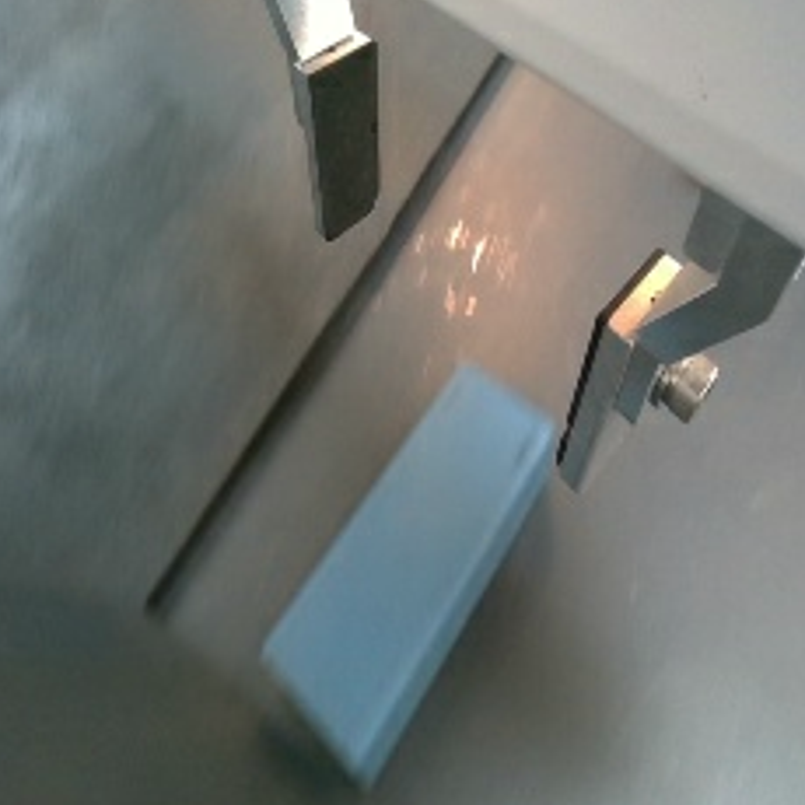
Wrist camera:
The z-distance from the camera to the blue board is 16.1 cm.
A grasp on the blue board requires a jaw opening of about 4.5 cm.
